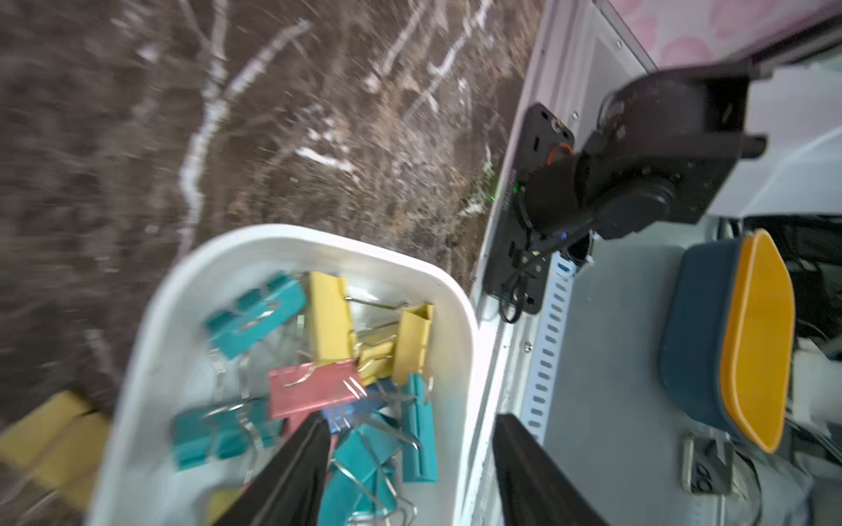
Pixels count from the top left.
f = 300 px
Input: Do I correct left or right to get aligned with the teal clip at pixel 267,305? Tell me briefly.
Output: Looks like left.
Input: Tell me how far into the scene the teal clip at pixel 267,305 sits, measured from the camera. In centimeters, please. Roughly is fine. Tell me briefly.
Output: Estimated at 17 cm.
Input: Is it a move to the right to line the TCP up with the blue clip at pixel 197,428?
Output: No.
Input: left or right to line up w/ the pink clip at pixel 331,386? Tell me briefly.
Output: It's left for the pink clip at pixel 331,386.
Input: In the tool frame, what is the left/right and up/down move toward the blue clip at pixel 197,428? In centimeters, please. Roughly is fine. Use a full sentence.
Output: It's 11 cm left and 5 cm down in the gripper's frame.
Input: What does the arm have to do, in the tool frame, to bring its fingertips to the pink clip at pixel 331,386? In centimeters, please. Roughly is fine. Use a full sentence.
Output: The gripper should go 5 cm left, 5 cm down and 6 cm forward.
